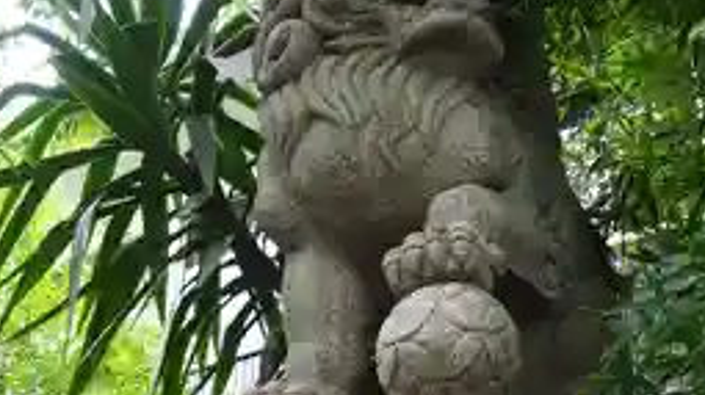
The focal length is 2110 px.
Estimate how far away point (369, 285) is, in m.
3.701
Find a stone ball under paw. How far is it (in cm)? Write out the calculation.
Position in the image: (446, 349)
Opposite edges: (377, 365), (515, 332)
Size in the image = √((515 − 377)² + (365 − 332)²) = 142 px
Physical size ≈ 22.6 cm
Distance from the camera = focal length × physical size / size in the image = 2110 × 22.6 / 142 = 335.8 cm
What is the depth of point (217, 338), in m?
4.790
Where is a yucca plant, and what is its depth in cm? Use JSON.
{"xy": [123, 172], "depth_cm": 471.7}
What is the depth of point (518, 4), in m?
3.805
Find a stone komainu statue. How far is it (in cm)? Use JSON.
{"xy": [424, 200], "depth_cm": 359.3}
